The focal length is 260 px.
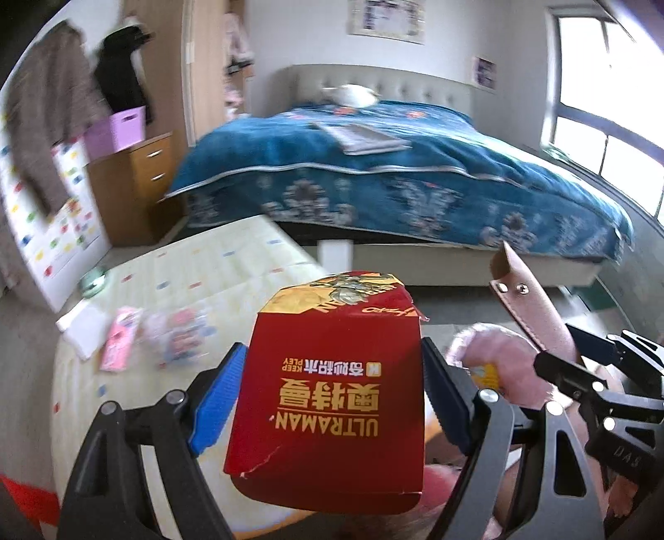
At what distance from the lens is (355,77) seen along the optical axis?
1763mm

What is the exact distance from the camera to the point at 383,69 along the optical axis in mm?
1728

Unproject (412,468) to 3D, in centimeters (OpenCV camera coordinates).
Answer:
(3.0, 6.9, 7.2)

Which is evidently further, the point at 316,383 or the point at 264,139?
the point at 264,139

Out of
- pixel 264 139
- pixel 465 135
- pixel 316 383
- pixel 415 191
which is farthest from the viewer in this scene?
pixel 465 135

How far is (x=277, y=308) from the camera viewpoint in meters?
0.12

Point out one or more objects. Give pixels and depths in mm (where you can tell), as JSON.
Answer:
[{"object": "red Ultraman cardboard box", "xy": [332, 398], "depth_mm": 95}, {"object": "pale yellow play mat", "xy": [216, 270], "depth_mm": 351}, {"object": "clear packet", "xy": [182, 337]}, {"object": "sheath", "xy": [523, 299], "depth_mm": 116}, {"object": "blue quilt", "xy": [394, 178], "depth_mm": 530}, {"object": "window", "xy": [610, 116]}]

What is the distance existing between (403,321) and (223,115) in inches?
81.43

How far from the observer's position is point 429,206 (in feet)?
1.88

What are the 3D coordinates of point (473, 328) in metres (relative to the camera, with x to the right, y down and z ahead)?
(0.289, 0.097, 0.456)

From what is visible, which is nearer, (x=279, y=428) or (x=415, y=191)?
(x=279, y=428)

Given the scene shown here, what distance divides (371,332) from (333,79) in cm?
246.1

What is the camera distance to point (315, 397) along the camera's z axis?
96 millimetres

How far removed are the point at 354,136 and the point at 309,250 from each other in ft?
1.04

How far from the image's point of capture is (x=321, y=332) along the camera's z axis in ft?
0.38

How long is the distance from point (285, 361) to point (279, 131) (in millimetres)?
545

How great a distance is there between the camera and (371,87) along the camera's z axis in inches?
70.92

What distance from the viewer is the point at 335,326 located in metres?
0.12
